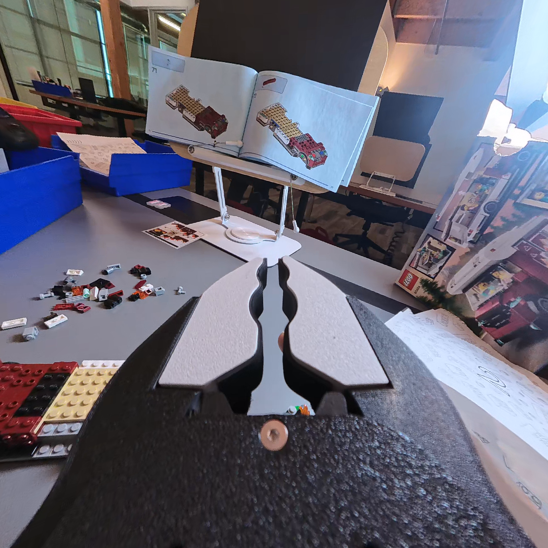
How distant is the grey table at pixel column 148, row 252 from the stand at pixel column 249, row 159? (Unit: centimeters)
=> 23.4 centimeters.
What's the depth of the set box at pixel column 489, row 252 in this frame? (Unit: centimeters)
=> 32.7 centimeters.
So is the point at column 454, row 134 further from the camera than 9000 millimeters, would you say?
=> No.
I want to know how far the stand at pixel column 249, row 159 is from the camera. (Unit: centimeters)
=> 38.8 centimeters.
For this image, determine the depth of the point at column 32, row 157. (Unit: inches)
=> 17.8 inches.
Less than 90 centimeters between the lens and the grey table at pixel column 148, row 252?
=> Yes.
